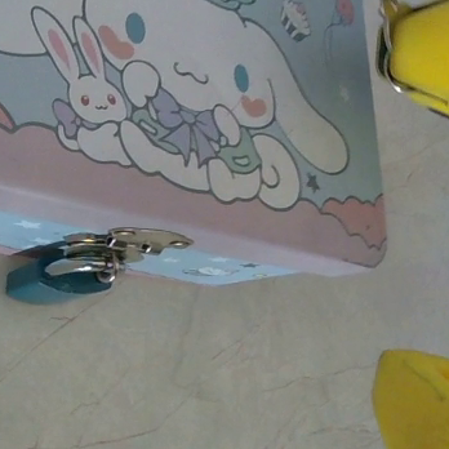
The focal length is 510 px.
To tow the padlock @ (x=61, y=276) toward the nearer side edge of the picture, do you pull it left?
yes
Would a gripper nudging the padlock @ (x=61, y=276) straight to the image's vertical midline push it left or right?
right
